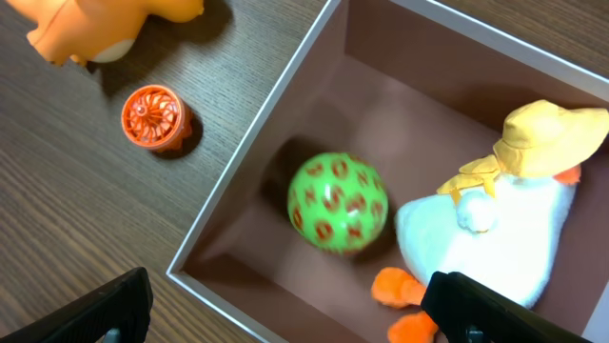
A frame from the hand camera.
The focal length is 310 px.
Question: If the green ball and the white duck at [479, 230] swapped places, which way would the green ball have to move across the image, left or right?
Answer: right

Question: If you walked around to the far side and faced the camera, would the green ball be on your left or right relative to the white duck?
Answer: right

